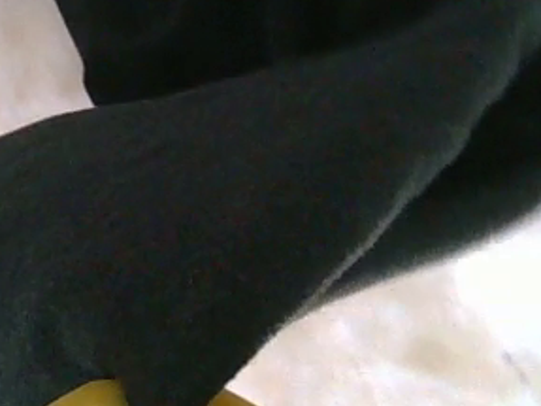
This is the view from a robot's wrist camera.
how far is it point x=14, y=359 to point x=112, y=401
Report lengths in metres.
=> 0.035 metres
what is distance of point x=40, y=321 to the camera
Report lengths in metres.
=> 0.108 metres
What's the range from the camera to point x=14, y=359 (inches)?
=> 4.4 inches
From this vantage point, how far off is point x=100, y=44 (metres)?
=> 0.326 metres
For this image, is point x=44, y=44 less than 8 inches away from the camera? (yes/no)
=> no
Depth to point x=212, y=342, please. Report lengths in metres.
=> 0.093 metres
